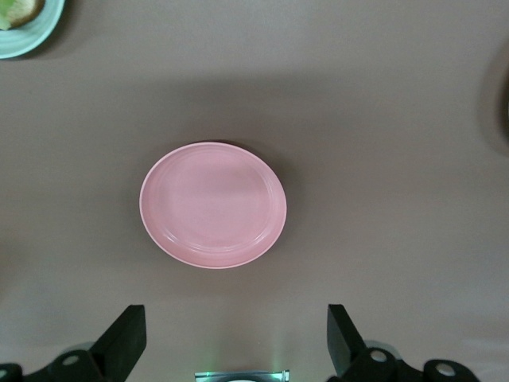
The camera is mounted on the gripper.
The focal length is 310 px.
Question: As the image shows it, is the pink plate @ (212,200) left or right of the light blue plate @ (20,40)?
Answer: right

Question: Would the fingertips end up beyond the light blue plate @ (20,40) if the gripper moved forward exactly 40 cm?
Answer: yes

Question: With respect to the light blue plate @ (20,40), does the pink plate @ (212,200) appear down or up in the frame?
Answer: down

